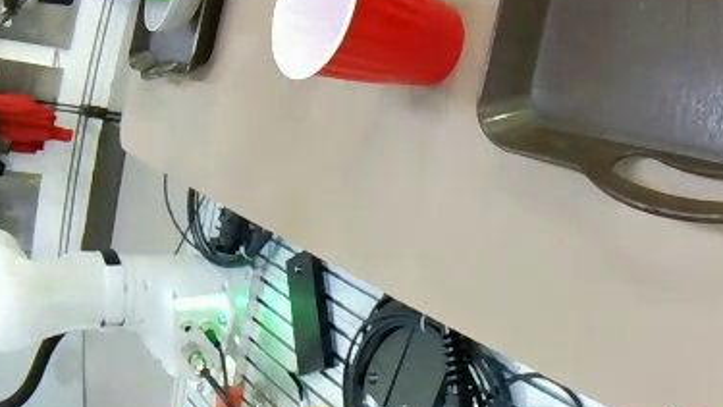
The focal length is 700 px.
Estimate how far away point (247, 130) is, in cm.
71.1
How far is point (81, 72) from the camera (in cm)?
364.5
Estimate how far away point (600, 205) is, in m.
0.391
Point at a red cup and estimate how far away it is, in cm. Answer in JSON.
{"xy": [353, 20], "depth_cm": 39.8}
